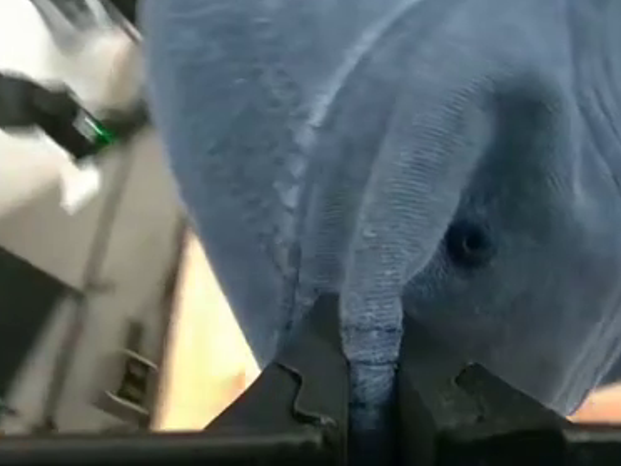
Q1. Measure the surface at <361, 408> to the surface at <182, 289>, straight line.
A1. 0.461 meters

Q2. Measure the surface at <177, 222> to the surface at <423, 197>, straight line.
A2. 0.522 meters

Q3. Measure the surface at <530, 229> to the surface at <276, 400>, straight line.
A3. 0.060 meters

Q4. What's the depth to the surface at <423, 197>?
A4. 0.087 meters

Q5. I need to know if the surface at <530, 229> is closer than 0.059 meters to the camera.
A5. no

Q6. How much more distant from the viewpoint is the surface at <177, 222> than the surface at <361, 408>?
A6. 0.506 meters

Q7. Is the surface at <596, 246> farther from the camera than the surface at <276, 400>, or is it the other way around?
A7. the surface at <596, 246>

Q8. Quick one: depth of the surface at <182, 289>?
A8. 0.519 meters

